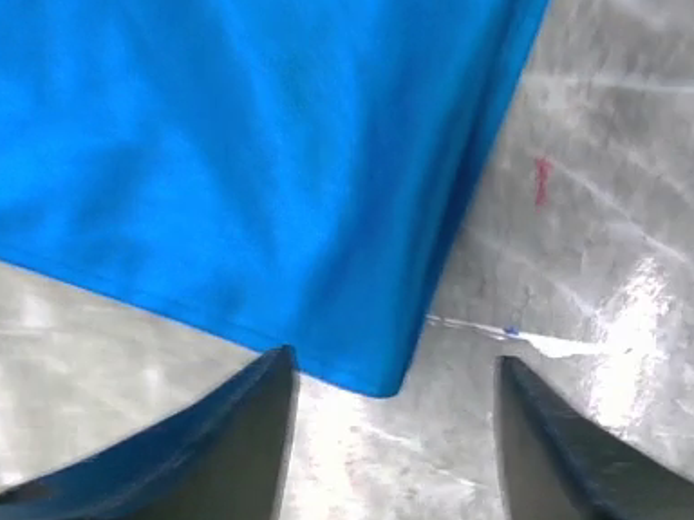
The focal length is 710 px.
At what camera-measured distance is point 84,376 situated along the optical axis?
24.5 cm

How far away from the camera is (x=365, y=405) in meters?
0.227

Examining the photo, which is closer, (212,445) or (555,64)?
(212,445)

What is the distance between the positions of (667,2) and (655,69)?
0.061ft

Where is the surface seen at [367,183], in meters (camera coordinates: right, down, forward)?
(0.007, -0.023, 0.215)

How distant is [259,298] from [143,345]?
0.144ft

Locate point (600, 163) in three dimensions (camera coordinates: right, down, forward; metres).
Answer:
(0.075, -0.029, 0.204)

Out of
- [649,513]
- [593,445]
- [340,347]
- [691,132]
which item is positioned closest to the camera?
[649,513]

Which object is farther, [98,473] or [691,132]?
[691,132]

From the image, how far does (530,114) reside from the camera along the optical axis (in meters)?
0.206

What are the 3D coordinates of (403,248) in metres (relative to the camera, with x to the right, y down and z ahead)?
(0.018, -0.003, 0.215)

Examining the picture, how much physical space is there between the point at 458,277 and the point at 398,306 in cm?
2.0

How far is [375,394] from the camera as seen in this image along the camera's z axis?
224mm

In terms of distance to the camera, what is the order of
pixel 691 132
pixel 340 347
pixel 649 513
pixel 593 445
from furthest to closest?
pixel 340 347 → pixel 691 132 → pixel 593 445 → pixel 649 513

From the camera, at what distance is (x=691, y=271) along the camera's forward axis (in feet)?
0.664

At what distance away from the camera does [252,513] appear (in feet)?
0.369

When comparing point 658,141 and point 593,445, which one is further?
point 658,141

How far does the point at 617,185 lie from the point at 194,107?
129 mm

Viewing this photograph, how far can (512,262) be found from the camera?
0.212 m

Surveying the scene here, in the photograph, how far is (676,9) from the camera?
194 mm

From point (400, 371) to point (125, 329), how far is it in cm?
9.1

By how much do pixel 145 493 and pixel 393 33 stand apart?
16.3 centimetres

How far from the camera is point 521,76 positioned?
0.205 meters
